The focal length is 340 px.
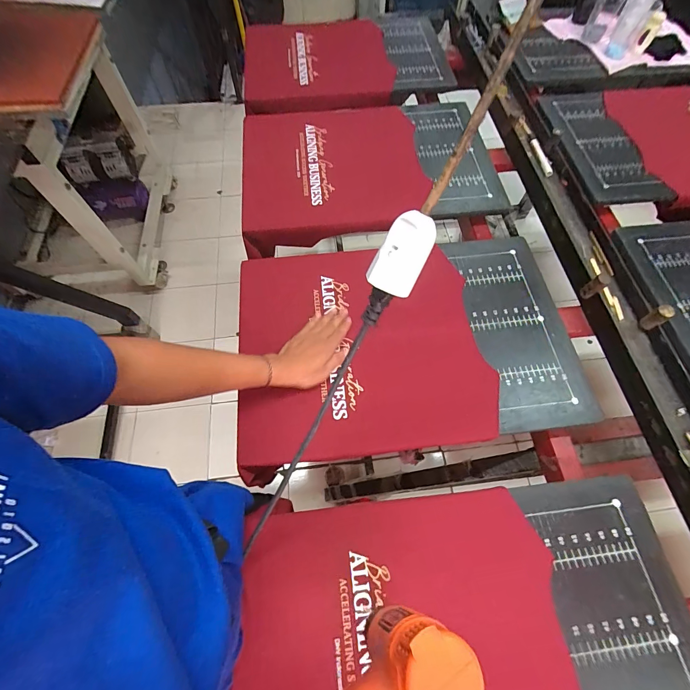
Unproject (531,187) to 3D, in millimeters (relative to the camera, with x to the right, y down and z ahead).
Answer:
(455, -384, 837)

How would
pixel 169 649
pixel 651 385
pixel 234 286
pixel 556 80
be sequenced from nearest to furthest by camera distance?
pixel 169 649 → pixel 651 385 → pixel 556 80 → pixel 234 286

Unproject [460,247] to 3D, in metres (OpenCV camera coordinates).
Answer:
(0.247, -0.209, 0.728)

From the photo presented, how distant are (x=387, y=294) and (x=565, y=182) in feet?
2.517

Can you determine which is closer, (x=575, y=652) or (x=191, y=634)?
(x=191, y=634)

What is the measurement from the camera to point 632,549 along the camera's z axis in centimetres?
48.6

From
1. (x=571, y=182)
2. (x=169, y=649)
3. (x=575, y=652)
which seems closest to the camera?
(x=169, y=649)

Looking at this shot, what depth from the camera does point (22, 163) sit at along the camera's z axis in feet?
3.453

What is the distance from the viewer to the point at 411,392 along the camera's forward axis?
59.1 centimetres

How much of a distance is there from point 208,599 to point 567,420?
56.2 centimetres

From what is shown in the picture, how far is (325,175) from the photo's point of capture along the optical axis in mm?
820

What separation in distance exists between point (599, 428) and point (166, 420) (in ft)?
5.046

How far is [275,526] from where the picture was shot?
0.495 m

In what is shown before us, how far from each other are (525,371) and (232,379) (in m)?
0.489

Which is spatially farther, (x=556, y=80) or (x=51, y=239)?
(x=51, y=239)

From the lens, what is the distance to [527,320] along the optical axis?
2.115ft

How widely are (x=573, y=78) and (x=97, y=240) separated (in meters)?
1.792

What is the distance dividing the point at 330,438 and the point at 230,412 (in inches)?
43.95

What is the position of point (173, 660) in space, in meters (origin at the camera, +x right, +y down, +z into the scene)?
(-0.139, 0.255, 0.276)

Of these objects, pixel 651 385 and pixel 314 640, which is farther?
pixel 651 385

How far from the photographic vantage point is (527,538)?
486 millimetres

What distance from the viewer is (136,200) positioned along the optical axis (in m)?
1.992

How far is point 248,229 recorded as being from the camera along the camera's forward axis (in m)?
0.762
